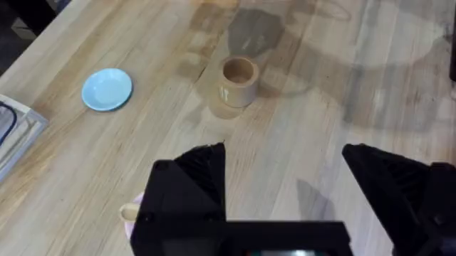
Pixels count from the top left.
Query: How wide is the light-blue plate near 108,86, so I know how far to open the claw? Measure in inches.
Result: Around 3.1 in across.
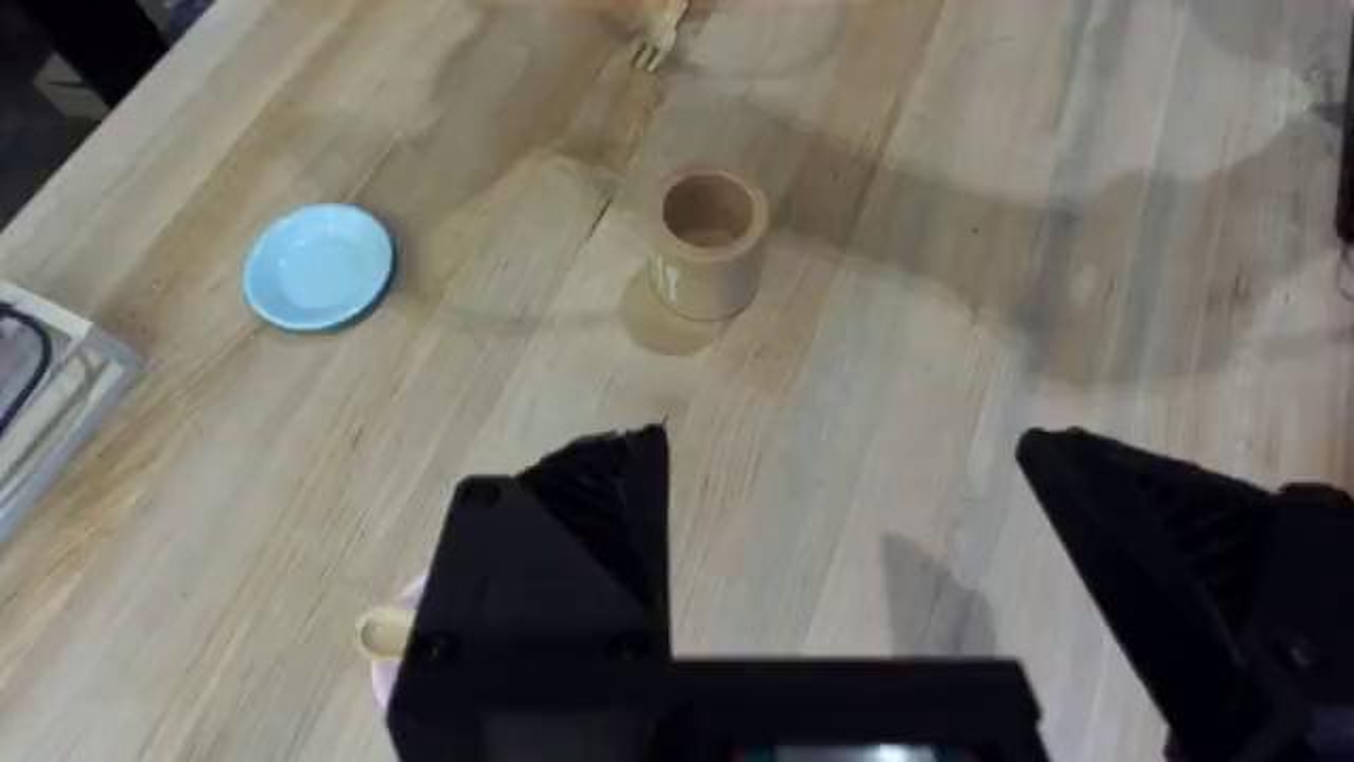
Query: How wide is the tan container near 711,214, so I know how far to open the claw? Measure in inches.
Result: Around 2.1 in across.
